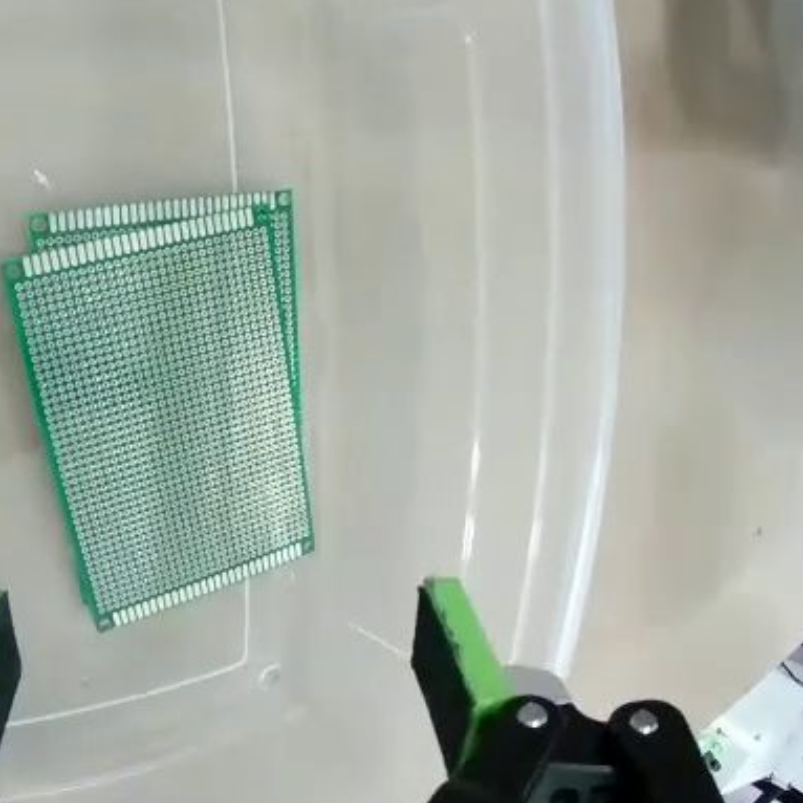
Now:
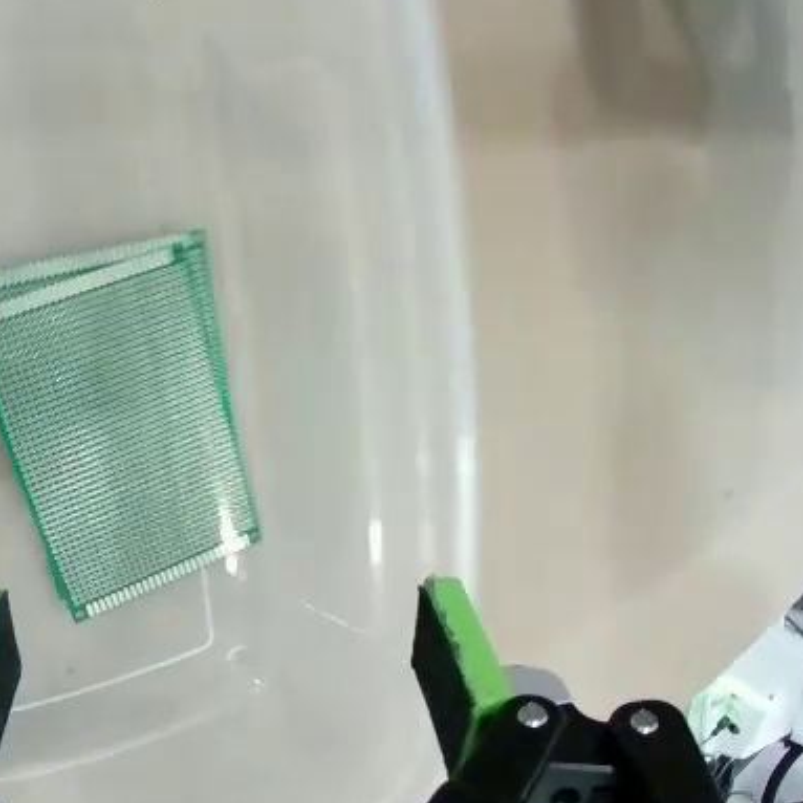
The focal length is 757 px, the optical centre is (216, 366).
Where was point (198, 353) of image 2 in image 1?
[269, 333]
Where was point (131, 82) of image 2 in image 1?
[224, 14]
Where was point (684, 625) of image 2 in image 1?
[702, 661]
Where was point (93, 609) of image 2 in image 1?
[120, 617]
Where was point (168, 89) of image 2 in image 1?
[265, 27]
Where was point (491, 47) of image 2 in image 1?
hidden
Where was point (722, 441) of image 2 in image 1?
[761, 475]
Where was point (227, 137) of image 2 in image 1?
[324, 91]
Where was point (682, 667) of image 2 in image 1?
[694, 703]
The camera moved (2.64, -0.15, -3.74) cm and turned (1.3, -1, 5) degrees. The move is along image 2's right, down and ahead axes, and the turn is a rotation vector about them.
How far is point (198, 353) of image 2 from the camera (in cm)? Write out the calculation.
In image 1: (269, 333)
Lens distortion: small
Without the rotation = (269, 333) rotated by (-1.3, 1, -5) degrees = (280, 345)
Parallax in x = 280 - 198 = 82 px
Pixels from centre = 280 - 216 = 64 px
Depth = (focal length * move right - pixels from centre * move ahead) / parallax = (757 * 2.64 - 64 * (-3.74)) / 82 = (1998.48 - (-239.36)) / 82 = 2237.84 / 82 = 27.3 cm
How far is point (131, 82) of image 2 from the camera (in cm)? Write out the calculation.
In image 1: (224, 14)
Lens distortion: too large to triangulate
Depth ~ 24.8 cm
